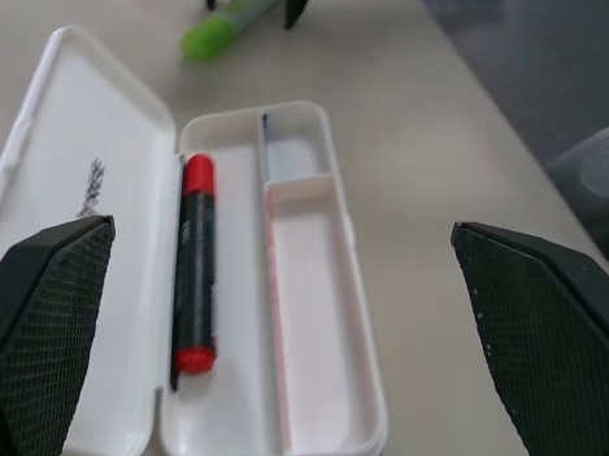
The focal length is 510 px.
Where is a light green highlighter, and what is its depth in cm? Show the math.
Position in the image: (211, 38)
Opposite edges: (226, 4), (245, 29)
Size in pixels = sqrt((245 - 226)^2 + (29 - 4)^2) = 31 px
Actual size: about 2.4 cm
Distance from the camera = focal length * actual size / size in pixels = 510 * 2.4 / 31 = 39.5 cm
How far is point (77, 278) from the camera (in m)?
0.08
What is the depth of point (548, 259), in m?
0.07
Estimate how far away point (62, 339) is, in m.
0.07
